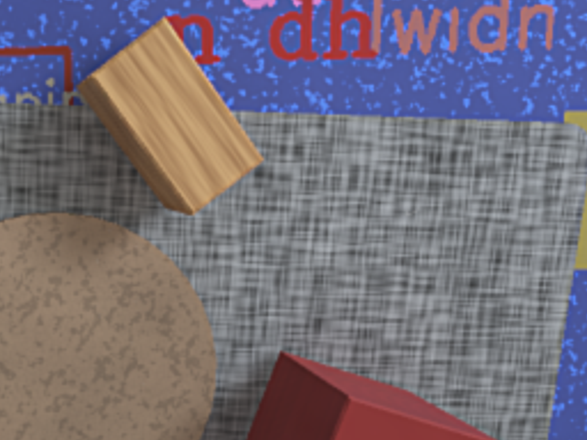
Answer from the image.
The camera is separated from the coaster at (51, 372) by 20.5 cm.
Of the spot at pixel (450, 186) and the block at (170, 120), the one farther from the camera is the spot at pixel (450, 186).
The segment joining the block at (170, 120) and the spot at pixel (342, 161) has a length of 6.8 cm.
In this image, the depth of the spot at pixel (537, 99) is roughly 26.2 cm.
